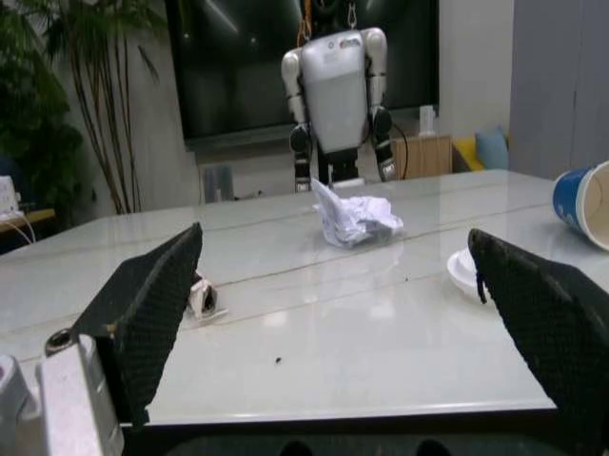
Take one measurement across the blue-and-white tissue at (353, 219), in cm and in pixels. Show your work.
Real span ≈ 13.2 cm
Edges: (317, 210), (398, 232)
Span in pixels = √((398 - 317)² + (232 - 210)²) = 84 px
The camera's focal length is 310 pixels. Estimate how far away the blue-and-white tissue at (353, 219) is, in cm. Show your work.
Distance = focal length × real span / span in pixels = 310 × 13.2 / 84 = 48.7 cm
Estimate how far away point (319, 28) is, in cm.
102.3
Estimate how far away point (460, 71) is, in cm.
223.3
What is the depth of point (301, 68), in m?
1.029
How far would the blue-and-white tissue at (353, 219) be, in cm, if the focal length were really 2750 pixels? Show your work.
Distance = focal length × real span / span in pixels = 2750 × 13.2 / 84 = 432.1 cm
